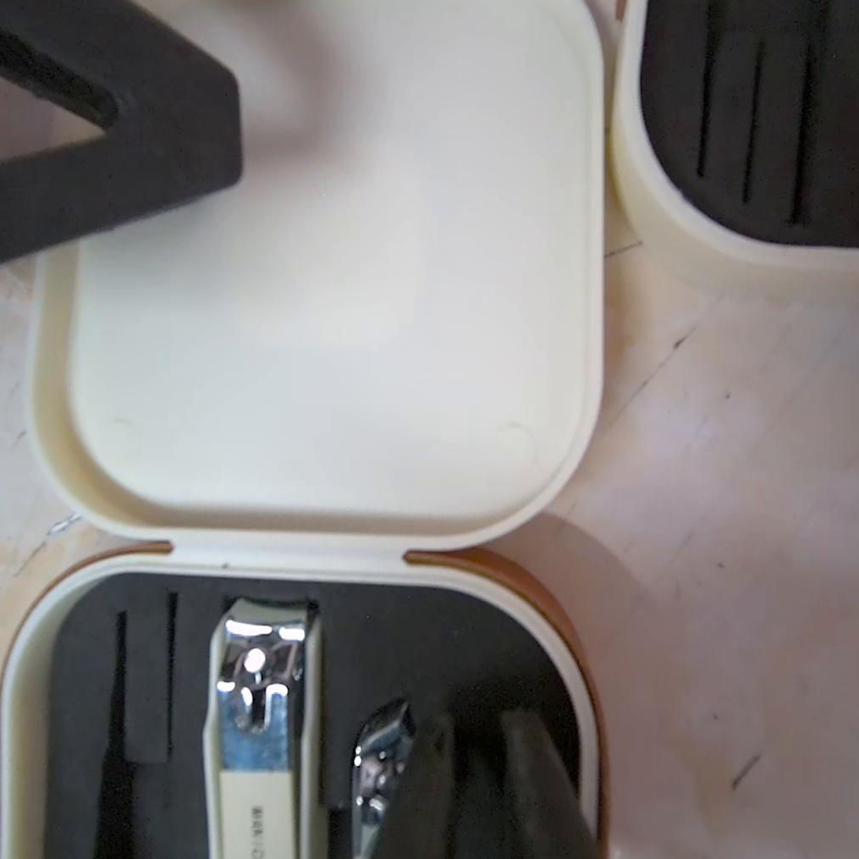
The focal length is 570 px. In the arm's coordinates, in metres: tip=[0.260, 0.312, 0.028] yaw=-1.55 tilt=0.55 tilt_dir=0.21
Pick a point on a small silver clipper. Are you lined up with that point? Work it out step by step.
Small silver clipper: at (381, 762)
Spot straight below the gripper: (473, 761)
Offset right in the image ~ -0.016 m
Offset up in the image ~ -0.001 m
Image right, in the arm's axes = (cos(yaw), sin(yaw)) = (cos(-1.55), sin(-1.55)) = (0.021, -1.000)
Image up, in the arm's axes = (-sin(yaw), cos(yaw)) = (1.000, 0.021)
Move = offset right * image right + offset up * image up = -0.016 * (0.021, -1.000) + (-0.001) * (1.000, 0.021) = (-0.001, 0.016) m
Target = tip + move = (0.260, 0.312) + (-0.001, 0.016) = (0.259, 0.328) m
Length of the move = sqrt((-0.001)**2 + 0.016**2) = 0.016 m
Lined up (within 0.02 m)? 0.016 < 0.02, so yes
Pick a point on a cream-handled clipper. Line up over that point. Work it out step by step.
Cream-handled clipper: at (263, 780)
Spot straight below the gripper: (473, 761)
Offset right in the image ~ -0.036 m
Offset up in the image ~ -0.003 m
Image right, in the arm's axes = (cos(yaw), sin(yaw)) = (cos(-1.55), sin(-1.55)) = (0.021, -1.000)
Image up, in the arm's axes = (-sin(yaw), cos(yaw)) = (1.000, 0.021)
Move = offset right * image right + offset up * image up = -0.036 * (0.021, -1.000) + (-0.003) * (1.000, 0.021) = (-0.004, 0.036) m
Target = tip + move = (0.260, 0.312) + (-0.004, 0.036) = (0.256, 0.348) m
Length of the move = sqrt((-0.004)**2 + 0.036**2) = 0.036 m
Lined up already (within 0.02 m)? 0.036 >= 0.02, so no
